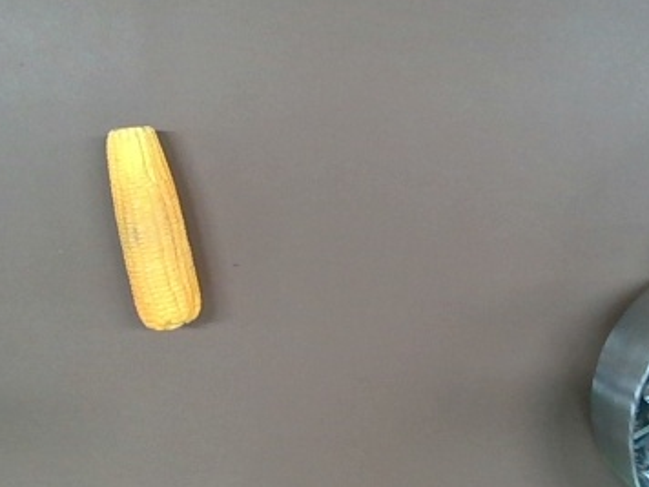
What's the distance from my viewpoint to pixel (598, 404) in inches? A rough figure will do. Answer in JSON. -> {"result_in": 22}
What's the distance from my viewpoint to pixel (42, 197) in inches? A rough figure will do. Answer in JSON. -> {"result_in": 22}
What's the distance from my viewpoint to pixel (46, 418) in inches? A rough figure will do. Answer in JSON. -> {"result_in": 23}
What's the distance from my viewpoint to pixel (633, 221) in inches? A rough figure will do. Answer in JSON. -> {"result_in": 22}
